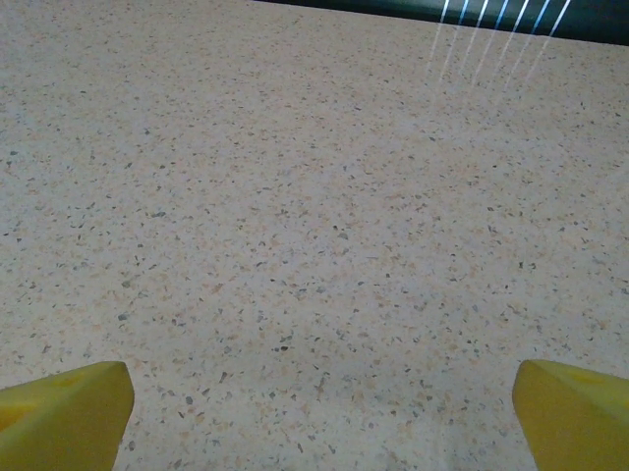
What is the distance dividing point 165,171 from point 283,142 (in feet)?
0.247

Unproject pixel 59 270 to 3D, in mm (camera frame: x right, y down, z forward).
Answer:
(-125, 15, 185)

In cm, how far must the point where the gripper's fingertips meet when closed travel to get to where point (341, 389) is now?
7.1

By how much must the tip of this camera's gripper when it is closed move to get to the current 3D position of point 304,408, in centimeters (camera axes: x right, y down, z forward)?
(-0.6, 3.3, 6.0)

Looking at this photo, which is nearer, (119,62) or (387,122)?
(387,122)

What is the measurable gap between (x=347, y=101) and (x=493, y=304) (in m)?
0.177

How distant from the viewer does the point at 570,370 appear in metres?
0.082

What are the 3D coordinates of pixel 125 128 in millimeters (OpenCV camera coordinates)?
(-126, -74, 252)

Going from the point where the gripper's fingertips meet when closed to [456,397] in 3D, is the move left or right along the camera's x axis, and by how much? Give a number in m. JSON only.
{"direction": "right", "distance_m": 0.057}

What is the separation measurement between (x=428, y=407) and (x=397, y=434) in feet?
0.057

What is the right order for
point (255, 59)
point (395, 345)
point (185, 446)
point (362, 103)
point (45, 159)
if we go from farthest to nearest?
point (255, 59), point (362, 103), point (45, 159), point (395, 345), point (185, 446)

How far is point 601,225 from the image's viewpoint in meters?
0.221

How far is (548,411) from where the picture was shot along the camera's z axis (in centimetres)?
8.0

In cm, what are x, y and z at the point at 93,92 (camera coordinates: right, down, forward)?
(-16.0, -10.6, 27.5)

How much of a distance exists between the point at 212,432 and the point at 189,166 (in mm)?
152

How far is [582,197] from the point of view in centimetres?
23.4

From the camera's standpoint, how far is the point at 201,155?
0.786ft

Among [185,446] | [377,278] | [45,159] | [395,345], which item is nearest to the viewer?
[185,446]

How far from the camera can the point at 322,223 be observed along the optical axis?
8.33 inches

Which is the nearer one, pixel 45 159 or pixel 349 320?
pixel 349 320

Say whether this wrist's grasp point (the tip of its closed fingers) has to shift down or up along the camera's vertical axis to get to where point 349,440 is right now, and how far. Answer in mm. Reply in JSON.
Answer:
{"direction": "down", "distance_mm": 42}

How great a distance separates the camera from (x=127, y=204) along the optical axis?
0.697 feet

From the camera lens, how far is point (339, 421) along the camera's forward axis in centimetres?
15.1

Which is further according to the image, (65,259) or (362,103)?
(362,103)

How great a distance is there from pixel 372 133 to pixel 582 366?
0.177 m

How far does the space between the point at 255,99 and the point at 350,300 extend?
0.568 ft

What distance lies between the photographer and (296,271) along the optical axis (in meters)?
0.192
